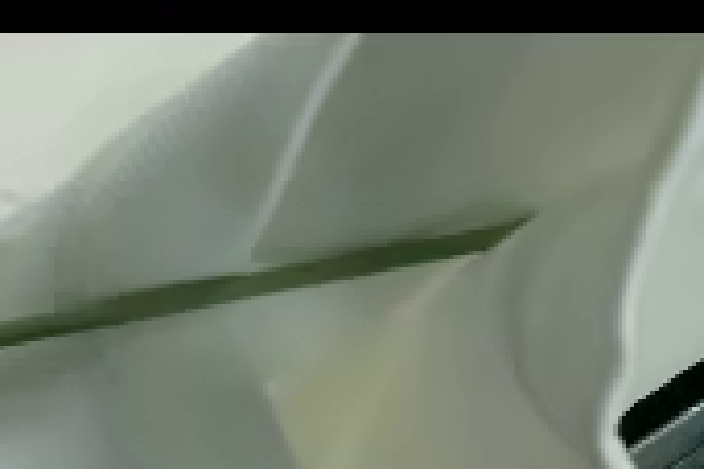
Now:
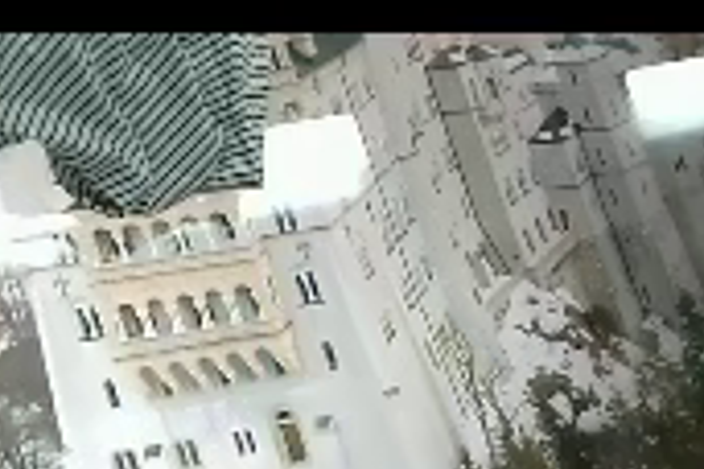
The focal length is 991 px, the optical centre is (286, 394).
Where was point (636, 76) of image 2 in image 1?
out of view
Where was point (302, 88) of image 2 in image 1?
out of view
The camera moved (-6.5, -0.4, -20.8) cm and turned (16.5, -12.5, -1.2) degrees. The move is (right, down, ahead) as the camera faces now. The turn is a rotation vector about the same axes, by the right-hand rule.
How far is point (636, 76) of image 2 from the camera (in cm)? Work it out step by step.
Same point in image 1: out of view, so can't triangulate
Depth ≈ 63.8 cm
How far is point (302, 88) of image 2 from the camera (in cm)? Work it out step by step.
Same point in image 1: out of view, so can't triangulate
Depth ≈ 56.0 cm
